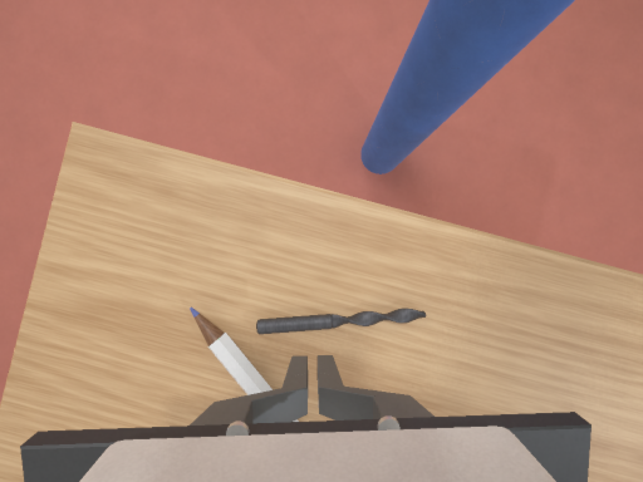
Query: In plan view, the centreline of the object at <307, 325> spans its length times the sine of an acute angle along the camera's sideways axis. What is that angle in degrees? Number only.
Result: 83
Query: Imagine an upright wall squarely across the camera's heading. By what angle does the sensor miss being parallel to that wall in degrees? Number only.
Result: 89
